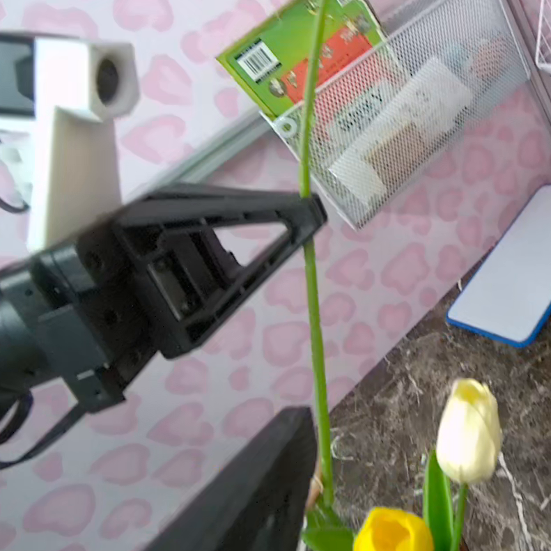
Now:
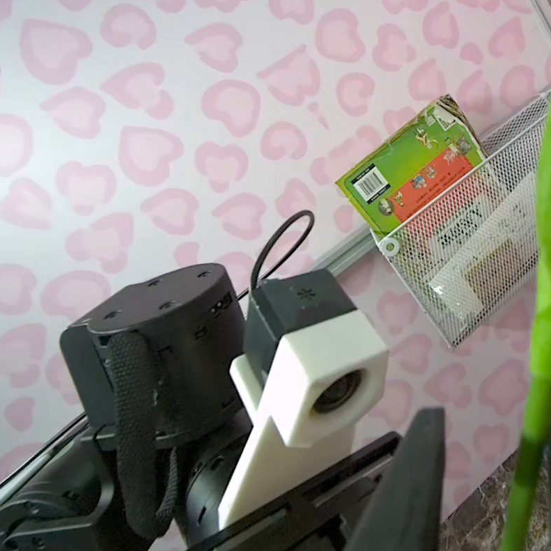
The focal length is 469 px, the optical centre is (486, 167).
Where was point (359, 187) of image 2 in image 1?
[244, 64]
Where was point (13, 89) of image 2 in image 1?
out of view
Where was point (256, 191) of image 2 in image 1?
hidden
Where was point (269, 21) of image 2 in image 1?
out of view
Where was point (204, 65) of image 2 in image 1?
out of view
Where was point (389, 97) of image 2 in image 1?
out of view
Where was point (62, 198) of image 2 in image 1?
out of view
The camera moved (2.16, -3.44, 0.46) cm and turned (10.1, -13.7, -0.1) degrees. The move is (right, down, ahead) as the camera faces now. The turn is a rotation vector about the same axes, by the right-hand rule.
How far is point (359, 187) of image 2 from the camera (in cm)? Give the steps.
Same point in image 1: (244, 64)
Lens distortion: small, but non-square pixels can throw off triangulation
Depth ≈ 61.8 cm
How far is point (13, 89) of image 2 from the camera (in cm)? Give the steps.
Same point in image 1: out of view, so can't triangulate
Depth ≈ 55.7 cm
